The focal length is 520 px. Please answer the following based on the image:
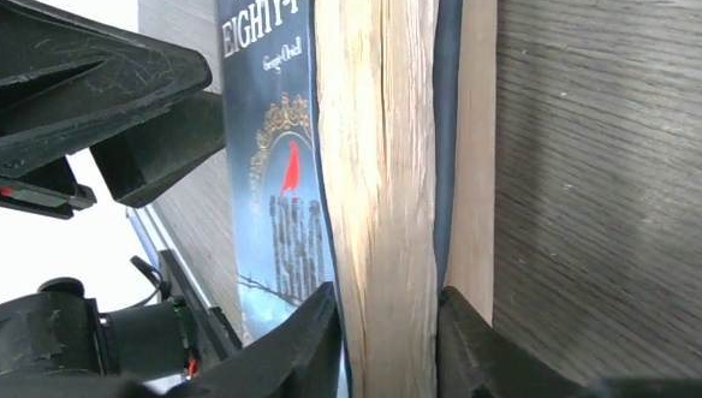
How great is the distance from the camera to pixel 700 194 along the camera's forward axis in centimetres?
10.3

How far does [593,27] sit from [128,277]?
0.73 metres

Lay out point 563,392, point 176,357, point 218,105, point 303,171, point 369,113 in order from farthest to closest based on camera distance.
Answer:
1. point 176,357
2. point 218,105
3. point 303,171
4. point 369,113
5. point 563,392

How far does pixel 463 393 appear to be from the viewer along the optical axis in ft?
0.23

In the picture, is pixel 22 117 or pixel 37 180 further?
pixel 37 180

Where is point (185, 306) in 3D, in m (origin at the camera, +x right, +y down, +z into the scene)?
(-0.138, 0.091, 0.446)

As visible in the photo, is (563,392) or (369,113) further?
(369,113)

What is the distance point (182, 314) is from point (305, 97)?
1.086 feet

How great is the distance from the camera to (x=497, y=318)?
0.16 metres

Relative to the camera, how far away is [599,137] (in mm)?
122

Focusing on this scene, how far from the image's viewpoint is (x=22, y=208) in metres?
0.22

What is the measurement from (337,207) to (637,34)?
3.08 inches

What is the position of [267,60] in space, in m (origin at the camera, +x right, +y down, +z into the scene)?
(-0.028, -0.047, 0.185)

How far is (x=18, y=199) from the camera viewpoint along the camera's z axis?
0.709ft

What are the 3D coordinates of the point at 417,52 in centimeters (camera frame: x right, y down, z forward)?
(1.5, -3.3, 11.7)

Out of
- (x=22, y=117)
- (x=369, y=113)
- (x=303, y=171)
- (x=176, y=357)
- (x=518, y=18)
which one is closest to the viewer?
(x=369, y=113)

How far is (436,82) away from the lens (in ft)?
0.40

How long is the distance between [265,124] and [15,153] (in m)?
0.08

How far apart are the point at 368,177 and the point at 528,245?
57mm

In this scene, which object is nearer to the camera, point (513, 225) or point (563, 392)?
point (563, 392)

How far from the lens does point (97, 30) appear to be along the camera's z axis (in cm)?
19.5

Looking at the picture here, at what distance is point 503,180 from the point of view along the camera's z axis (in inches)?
5.90

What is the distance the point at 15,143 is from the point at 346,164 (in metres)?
0.12
